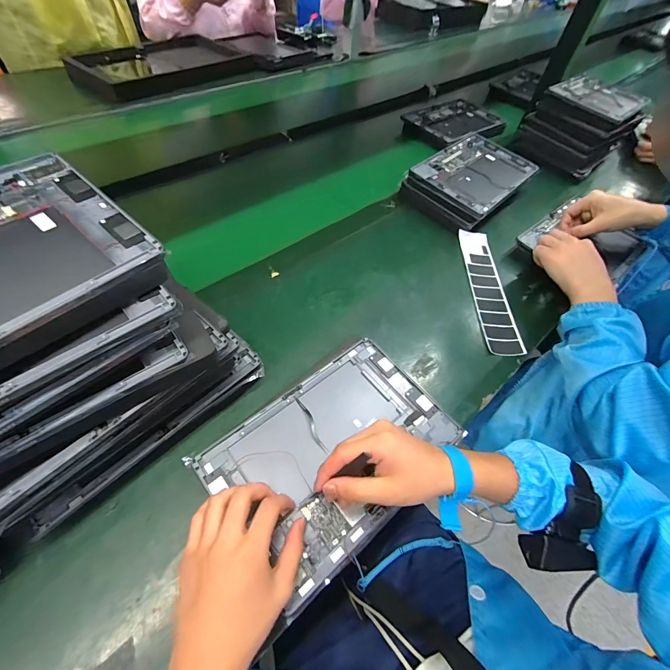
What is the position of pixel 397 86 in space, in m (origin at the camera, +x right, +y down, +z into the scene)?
(0.374, -1.484, 1.995)

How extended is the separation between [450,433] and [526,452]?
7.7 centimetres

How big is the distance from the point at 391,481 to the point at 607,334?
0.33m

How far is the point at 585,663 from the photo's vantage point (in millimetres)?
302

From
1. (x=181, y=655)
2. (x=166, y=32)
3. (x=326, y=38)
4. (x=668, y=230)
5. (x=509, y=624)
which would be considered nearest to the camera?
(x=181, y=655)

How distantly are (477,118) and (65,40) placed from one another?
1101mm

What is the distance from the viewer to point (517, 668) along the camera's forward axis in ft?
1.17

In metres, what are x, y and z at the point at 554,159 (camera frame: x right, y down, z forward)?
(0.500, -0.399, 0.760)

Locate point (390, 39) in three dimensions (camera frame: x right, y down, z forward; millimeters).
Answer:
(249, -1319, 1491)

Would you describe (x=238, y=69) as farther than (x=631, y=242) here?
Yes

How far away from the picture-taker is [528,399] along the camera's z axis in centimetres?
63.3

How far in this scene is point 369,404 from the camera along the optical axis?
405 mm

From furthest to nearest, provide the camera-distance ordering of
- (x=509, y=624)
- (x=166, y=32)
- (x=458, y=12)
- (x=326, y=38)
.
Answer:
(x=458, y=12) → (x=326, y=38) → (x=166, y=32) → (x=509, y=624)

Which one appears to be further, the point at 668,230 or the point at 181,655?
the point at 668,230

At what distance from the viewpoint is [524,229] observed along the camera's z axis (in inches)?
24.89

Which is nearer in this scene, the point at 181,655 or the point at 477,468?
the point at 181,655

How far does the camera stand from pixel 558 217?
63.7cm

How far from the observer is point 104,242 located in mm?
264

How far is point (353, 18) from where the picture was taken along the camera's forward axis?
1.03 m

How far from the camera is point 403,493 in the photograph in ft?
0.96

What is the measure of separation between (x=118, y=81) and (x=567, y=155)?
121.9cm

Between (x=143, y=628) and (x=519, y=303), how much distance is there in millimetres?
654

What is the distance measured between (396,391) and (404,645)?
30.6 cm
